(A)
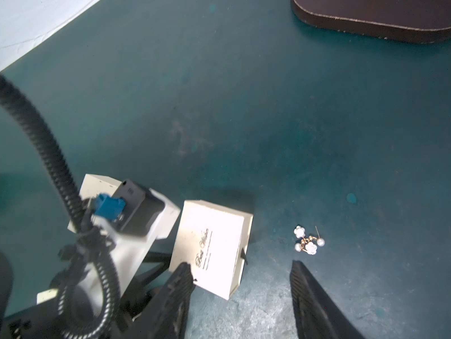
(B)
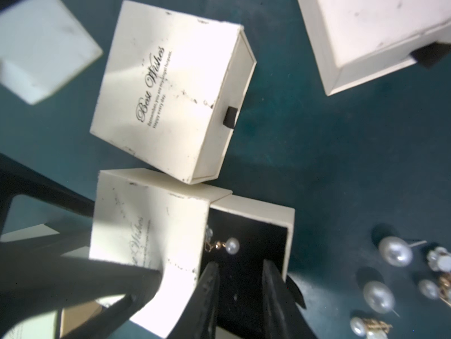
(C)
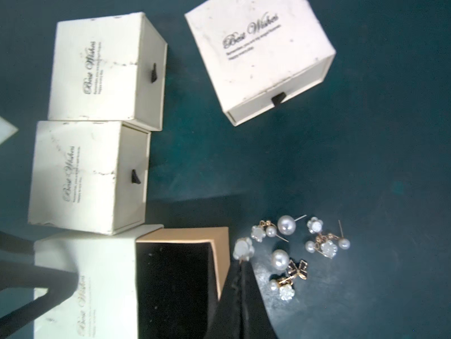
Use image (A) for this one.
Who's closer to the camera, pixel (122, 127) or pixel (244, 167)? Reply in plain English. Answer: Measured from the camera, the closer of pixel (122, 127) and pixel (244, 167) is pixel (244, 167).
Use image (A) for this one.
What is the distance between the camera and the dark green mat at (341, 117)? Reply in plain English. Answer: The image puts the dark green mat at (341, 117) at a depth of 21.8 cm.
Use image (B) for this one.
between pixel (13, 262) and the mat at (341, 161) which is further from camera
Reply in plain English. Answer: For pixel (13, 262) versus the mat at (341, 161), the deeper object is the mat at (341, 161).
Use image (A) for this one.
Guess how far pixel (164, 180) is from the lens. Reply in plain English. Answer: Along the camera's viewing axis, pixel (164, 180) is 28.9 cm out.
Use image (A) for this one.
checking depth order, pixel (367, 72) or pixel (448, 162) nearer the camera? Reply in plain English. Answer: For pixel (367, 72) versus pixel (448, 162), closer to the camera is pixel (448, 162).
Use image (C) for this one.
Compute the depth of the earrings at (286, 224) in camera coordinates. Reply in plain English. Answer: Seen from the camera, the earrings at (286, 224) lie at a depth of 14.5 cm.
